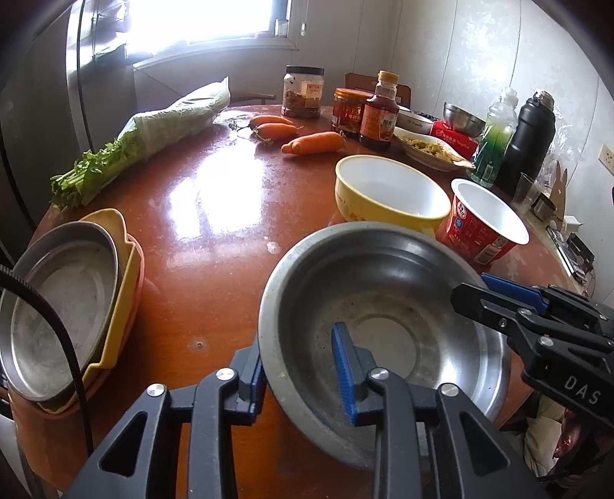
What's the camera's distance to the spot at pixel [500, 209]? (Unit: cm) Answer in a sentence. The spot at pixel [500, 209] appears at a camera distance of 21.0 cm.
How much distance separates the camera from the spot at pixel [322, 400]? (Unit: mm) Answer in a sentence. The distance between the lens and the spot at pixel [322, 400] is 108 mm.
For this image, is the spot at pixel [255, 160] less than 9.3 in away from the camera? no
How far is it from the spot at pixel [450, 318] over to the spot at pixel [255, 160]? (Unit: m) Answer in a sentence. From the spot at pixel [450, 318] to the spot at pixel [255, 160] it is 0.296 m.
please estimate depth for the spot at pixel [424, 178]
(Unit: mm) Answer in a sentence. Looking through the camera, the spot at pixel [424, 178] is about 216 mm away.
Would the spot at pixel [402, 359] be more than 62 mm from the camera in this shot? yes
